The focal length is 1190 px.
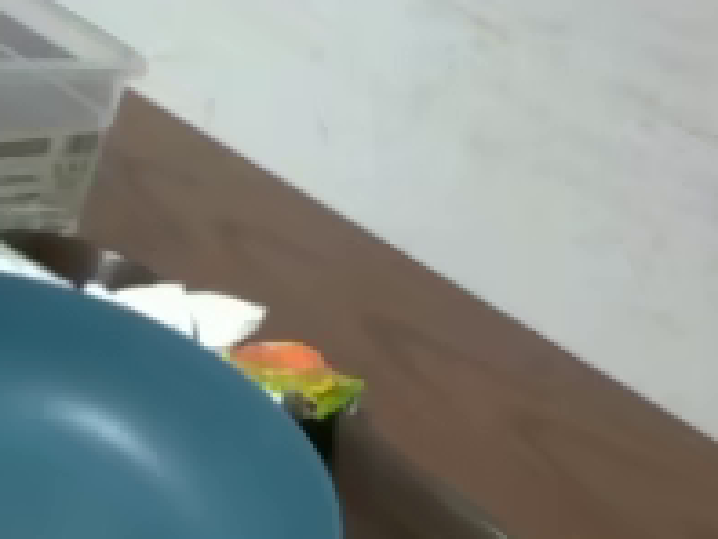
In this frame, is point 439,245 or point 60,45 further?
point 439,245

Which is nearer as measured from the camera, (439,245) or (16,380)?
(16,380)

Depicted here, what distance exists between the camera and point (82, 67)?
506 millimetres

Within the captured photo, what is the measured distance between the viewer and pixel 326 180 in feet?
2.46

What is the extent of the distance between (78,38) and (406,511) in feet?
0.92

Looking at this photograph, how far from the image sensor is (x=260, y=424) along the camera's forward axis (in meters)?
0.40

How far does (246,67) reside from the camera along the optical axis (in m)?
0.77

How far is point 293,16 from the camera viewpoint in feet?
2.45

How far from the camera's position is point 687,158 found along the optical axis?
2.052 feet

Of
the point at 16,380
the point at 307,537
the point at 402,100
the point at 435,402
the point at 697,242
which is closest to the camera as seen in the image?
the point at 307,537

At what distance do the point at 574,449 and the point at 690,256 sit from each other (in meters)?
0.13

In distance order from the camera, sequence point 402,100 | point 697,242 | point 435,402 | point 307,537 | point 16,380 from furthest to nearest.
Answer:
point 402,100, point 697,242, point 435,402, point 16,380, point 307,537

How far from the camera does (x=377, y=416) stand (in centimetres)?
52.7

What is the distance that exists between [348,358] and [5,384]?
20.0 centimetres

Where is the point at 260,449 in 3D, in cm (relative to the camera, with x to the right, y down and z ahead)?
(-3.3, 6.1, 39.2)

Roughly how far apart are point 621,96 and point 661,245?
3.18 inches

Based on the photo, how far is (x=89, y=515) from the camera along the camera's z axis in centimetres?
38.3

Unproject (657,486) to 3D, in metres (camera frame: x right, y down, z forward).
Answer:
(0.140, 0.103, 0.564)

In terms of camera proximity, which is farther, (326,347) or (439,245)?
(439,245)

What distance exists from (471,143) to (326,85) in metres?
0.11

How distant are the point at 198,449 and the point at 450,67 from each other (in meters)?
0.35

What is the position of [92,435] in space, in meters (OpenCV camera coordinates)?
(-0.094, 0.059, 0.410)

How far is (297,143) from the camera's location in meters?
0.76
